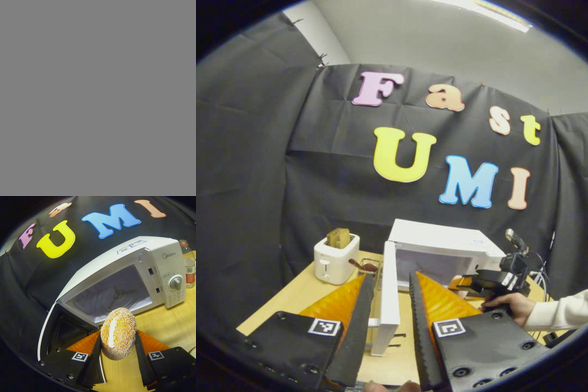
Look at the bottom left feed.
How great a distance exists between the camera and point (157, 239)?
0.148 m

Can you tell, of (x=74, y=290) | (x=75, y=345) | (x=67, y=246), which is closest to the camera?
(x=75, y=345)

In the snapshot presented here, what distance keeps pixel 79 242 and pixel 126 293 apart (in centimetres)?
47.6

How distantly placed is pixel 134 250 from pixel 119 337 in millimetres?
199

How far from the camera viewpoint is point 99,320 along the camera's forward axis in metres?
0.364

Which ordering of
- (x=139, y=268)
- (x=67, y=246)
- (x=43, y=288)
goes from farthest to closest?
(x=43, y=288) → (x=67, y=246) → (x=139, y=268)

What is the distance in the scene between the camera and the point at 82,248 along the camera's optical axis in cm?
50.3

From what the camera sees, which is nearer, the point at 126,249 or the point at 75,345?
the point at 75,345

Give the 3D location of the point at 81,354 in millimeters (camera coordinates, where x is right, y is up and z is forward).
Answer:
(-22, -68, 68)

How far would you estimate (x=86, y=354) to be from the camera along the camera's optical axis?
6.8 cm

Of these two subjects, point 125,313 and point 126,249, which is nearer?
point 125,313

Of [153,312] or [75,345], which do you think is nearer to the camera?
[75,345]

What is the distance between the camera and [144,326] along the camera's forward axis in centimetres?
25.8

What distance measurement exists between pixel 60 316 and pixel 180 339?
398mm

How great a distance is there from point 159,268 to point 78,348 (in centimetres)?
21.2

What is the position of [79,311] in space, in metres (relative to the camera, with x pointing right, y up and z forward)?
(-0.077, -0.078, 0.347)

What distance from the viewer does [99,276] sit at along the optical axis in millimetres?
211

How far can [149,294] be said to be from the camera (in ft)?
0.797

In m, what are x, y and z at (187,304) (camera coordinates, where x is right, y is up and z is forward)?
(0.307, -0.042, 0.180)

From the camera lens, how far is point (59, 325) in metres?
0.255

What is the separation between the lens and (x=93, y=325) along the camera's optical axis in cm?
37.6

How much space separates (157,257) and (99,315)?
1.112 ft

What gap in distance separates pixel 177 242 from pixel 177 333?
28.4 cm
